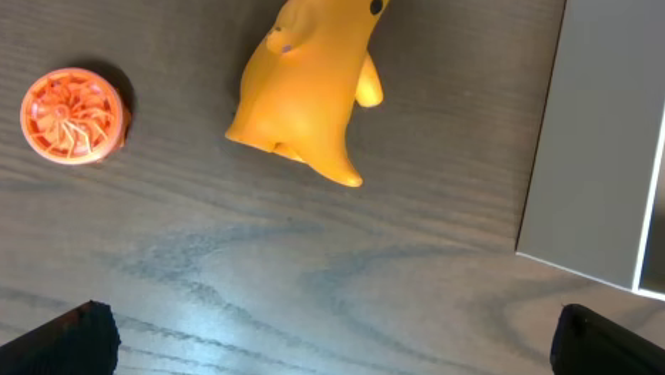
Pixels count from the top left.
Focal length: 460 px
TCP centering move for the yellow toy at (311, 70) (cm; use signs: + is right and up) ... [-0.8, 1.5]
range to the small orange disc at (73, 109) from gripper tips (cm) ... 21.2
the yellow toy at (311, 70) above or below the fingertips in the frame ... above
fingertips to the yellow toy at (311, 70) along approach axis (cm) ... 14.6
